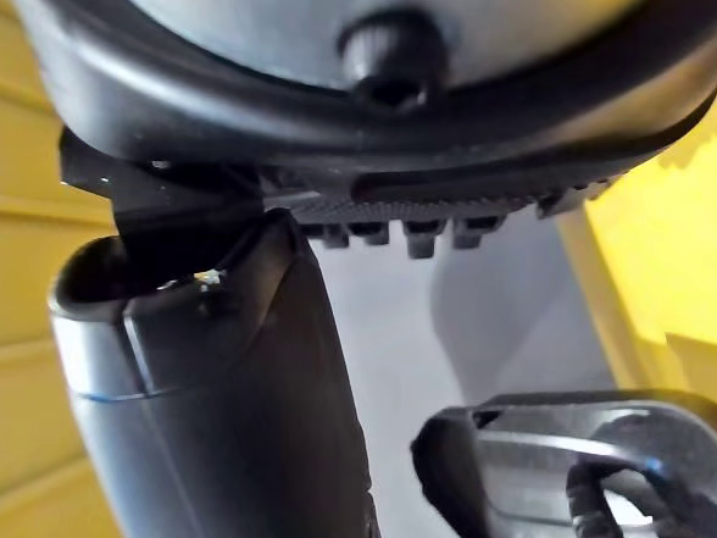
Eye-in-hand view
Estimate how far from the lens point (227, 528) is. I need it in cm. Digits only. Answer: 6.1
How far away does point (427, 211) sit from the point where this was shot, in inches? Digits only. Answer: 3.3
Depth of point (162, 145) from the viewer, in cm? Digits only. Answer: 6.2
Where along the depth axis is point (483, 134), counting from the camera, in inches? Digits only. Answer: 2.2
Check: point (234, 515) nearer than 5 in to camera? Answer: yep
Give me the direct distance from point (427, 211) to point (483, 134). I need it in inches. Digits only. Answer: 1.2
